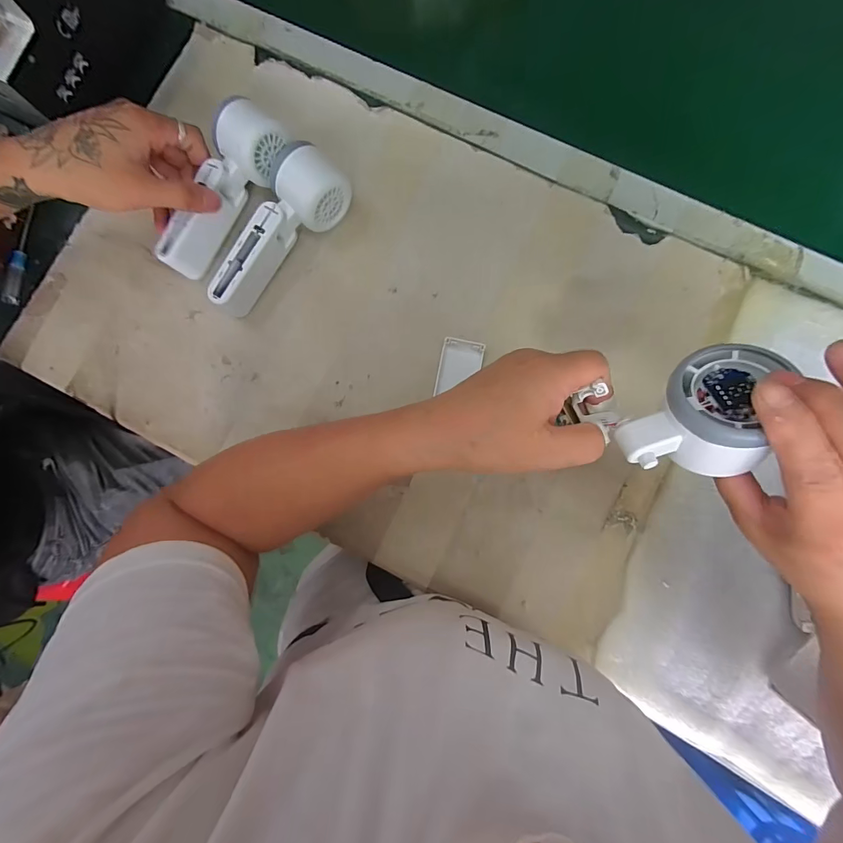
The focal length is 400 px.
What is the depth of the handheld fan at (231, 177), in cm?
37.1
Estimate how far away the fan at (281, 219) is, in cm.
37.2
